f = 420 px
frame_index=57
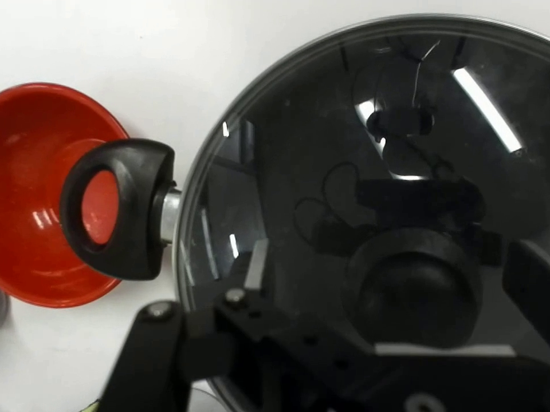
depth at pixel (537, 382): 8cm
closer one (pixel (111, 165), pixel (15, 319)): pixel (111, 165)
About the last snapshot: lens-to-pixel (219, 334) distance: 11cm
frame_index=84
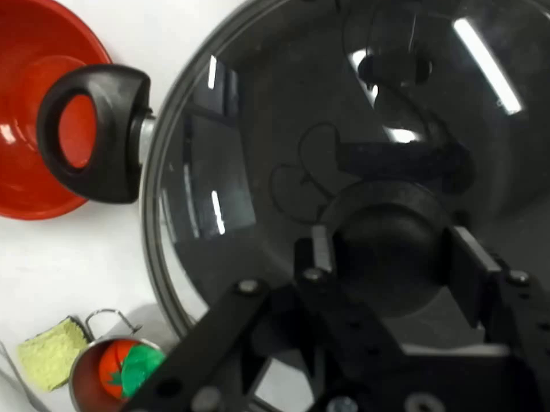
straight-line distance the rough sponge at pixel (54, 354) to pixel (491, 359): 42cm
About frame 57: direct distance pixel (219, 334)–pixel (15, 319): 38cm
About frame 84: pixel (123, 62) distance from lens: 35cm
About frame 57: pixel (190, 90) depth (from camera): 34cm
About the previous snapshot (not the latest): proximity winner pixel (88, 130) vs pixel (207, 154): pixel (207, 154)
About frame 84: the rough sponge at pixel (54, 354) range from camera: 41cm
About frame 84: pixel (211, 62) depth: 23cm
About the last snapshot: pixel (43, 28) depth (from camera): 33cm
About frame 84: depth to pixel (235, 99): 23cm
